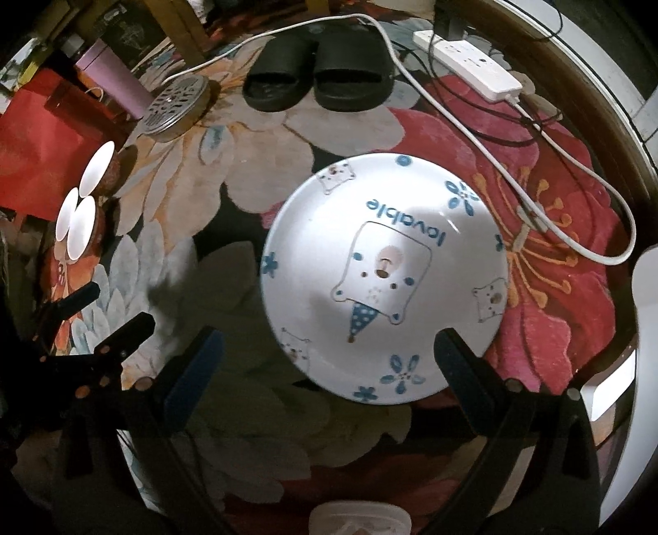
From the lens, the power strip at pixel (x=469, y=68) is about 24 centimetres away.
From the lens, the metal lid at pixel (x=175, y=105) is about 29 centimetres away.
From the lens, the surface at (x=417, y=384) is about 16 centimetres away.
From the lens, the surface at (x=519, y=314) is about 19 centimetres away.
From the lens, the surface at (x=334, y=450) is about 19 centimetres away.
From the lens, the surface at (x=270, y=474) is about 20 centimetres away.
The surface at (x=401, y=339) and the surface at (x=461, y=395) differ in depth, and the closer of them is the surface at (x=461, y=395).
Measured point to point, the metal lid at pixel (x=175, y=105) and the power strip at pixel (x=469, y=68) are 44 centimetres apart.
